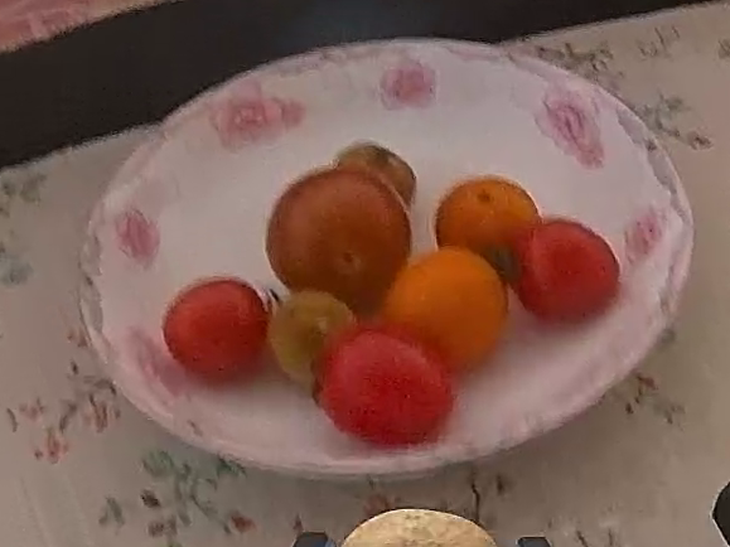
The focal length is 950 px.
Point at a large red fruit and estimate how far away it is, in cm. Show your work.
Location: (388, 392)
Edges: (324, 357), (446, 418)
Apparent size = √((446 − 324)² + (418 − 357)²) = 136 px
Actual size ≈ 3.4 cm
Distance from the camera = focal length × actual size / apparent size = 950 × 3.4 / 136 = 23.8 cm
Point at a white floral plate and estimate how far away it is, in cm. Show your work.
Location: (179, 216)
Edges: (84, 266), (690, 251)
Apparent size = √((690 − 84)² + (266 − 251)²) = 606 px
Actual size ≈ 17.6 cm
Distance from the camera = focal length × actual size / apparent size = 950 × 17.6 / 606 = 27.6 cm
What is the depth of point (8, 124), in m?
0.339
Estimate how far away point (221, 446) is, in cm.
22.0
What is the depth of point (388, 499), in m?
0.246
